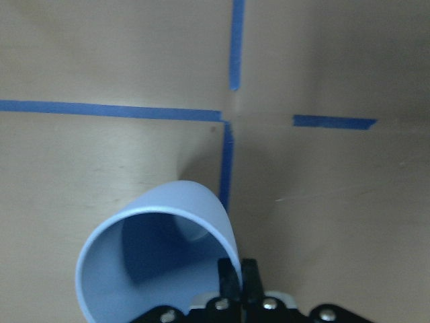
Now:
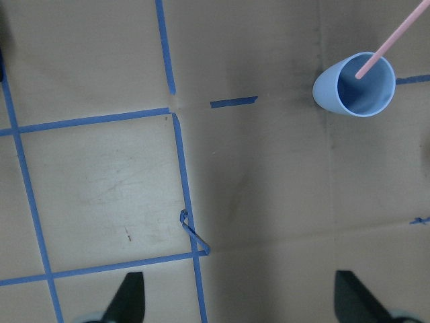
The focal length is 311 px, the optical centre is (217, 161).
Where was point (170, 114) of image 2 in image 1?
[221, 123]
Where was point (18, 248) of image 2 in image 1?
out of view
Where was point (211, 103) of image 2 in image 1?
[294, 117]
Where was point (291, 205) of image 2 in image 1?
[388, 308]
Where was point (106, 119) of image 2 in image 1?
[113, 112]
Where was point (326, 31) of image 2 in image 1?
out of view
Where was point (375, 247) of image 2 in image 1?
out of view
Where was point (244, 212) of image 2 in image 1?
[309, 305]
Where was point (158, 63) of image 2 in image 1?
[218, 32]
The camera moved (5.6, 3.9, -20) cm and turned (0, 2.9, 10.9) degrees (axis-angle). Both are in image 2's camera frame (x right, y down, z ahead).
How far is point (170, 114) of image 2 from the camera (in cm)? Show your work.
Match in image 1: (221, 123)
Lens distortion: small
With the camera's turn undone = (221, 123) rotated by (0, -2.9, -10.9) degrees = (198, 124)
Parallax in x = 198 - 170 = 28 px
Pixels from centre = 198 - 217 = -19 px
Depth = (focal length · move right - pixels from centre · move ahead) / parallax = (311 · 5.6 - (-19) · (-20)) / 28 = (1741.6 - 380) / 28 = 1361.6 / 28 = 48.6 cm
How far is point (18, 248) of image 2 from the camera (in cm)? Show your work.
Match in image 1: out of view, so can't triangulate
Depth ≈ 49.4 cm
